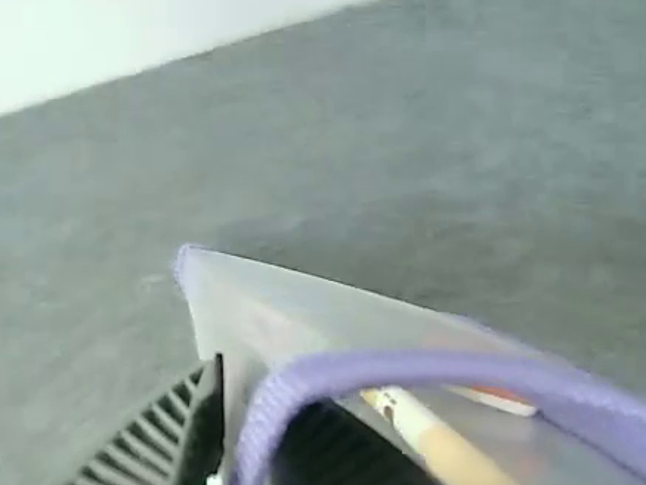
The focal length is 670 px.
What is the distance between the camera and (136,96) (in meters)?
0.48

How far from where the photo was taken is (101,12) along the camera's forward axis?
42.8 centimetres

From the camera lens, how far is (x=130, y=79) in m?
0.49

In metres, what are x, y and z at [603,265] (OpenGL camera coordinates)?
(0.170, -0.014, -0.417)

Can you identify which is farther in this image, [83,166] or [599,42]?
[599,42]

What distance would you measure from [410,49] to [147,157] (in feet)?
0.68

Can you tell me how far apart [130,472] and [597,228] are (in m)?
0.39

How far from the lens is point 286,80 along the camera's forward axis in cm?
49.0

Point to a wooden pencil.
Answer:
(481, 481)

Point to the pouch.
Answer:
(432, 340)

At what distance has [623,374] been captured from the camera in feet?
1.26

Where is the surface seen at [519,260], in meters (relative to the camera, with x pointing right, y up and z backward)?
(0.120, -0.012, -0.418)

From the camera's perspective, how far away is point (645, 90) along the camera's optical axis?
0.48 m

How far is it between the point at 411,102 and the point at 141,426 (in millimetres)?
406

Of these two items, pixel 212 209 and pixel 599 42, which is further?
pixel 599 42

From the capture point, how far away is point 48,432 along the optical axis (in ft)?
1.18

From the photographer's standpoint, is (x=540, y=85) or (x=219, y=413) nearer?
(x=219, y=413)

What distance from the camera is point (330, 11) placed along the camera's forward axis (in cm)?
51.0

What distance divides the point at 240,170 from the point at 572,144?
223mm
